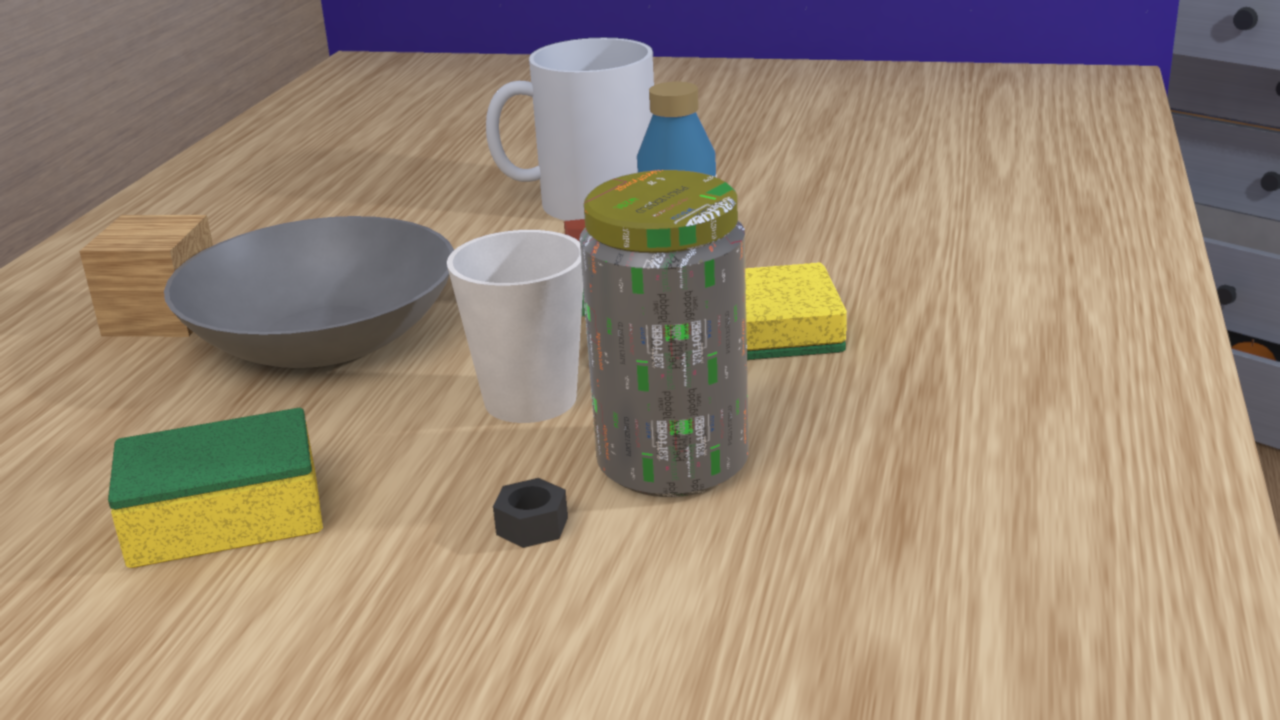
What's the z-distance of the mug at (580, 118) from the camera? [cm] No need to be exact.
100 cm
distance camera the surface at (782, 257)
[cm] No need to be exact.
97 cm
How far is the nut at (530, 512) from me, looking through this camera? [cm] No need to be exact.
67 cm
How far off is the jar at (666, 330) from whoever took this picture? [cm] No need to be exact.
66 cm
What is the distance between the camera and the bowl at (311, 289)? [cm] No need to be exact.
93 cm
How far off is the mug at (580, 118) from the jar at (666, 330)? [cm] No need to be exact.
38 cm
